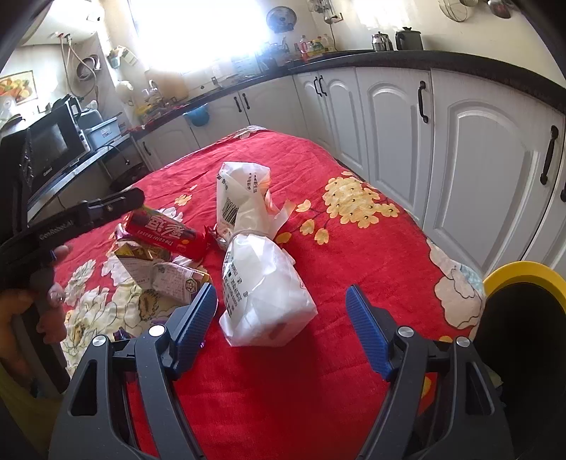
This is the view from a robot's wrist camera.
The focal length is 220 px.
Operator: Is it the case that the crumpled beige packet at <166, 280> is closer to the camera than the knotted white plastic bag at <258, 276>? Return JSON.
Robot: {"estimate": false}
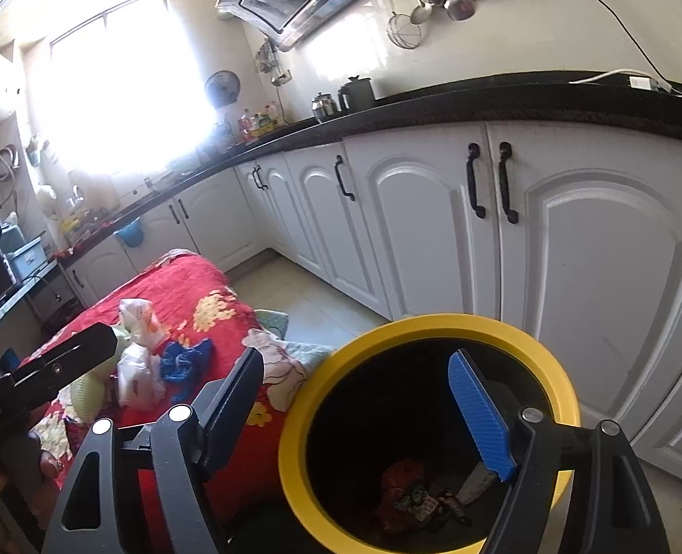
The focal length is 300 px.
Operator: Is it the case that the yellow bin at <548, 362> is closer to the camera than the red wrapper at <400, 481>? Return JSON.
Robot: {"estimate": true}
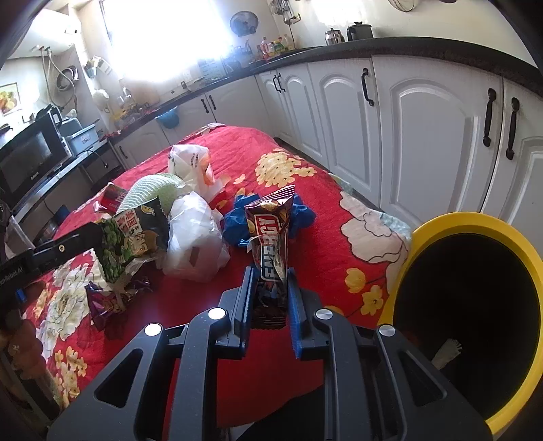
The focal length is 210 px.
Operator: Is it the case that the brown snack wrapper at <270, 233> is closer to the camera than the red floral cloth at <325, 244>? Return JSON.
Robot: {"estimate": true}
